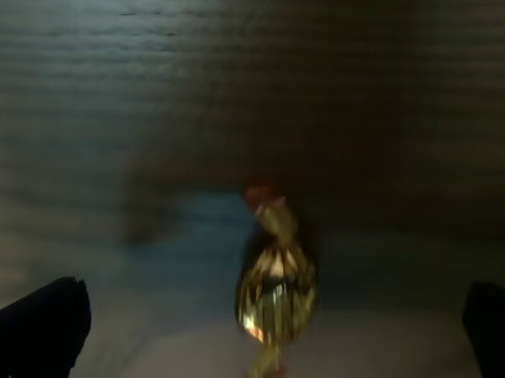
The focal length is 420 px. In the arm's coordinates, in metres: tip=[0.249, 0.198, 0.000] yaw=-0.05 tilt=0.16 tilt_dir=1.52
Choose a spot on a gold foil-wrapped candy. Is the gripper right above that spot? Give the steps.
Gold foil-wrapped candy: at (273, 282)
Where the gripper would land: (282, 264)
Error right in the image ≈ -0.002 m
Error up in the image ≈ -0.004 m
Image right, in the arm's axes = (cos(yaw), sin(yaw)) = (cos(-0.05), sin(-0.05)) = (0.999, -0.050)
Image up, in the arm's axes = (-sin(yaw), cos(yaw)) = (0.050, 0.999)
Move = error right · image right + error up · image up = -0.002 · (0.999, -0.050) + (-0.004) · (0.050, 0.999) = (-0.002, -0.004) m
Goal = tip + move = (0.249, 0.198) + (-0.002, -0.004) = (0.247, 0.194) m
Distance to move = √((-0.002)² + (-0.004)²) = 0.004 m
Lined up (within 0.02 m)? 0.004 < 0.02, so yes
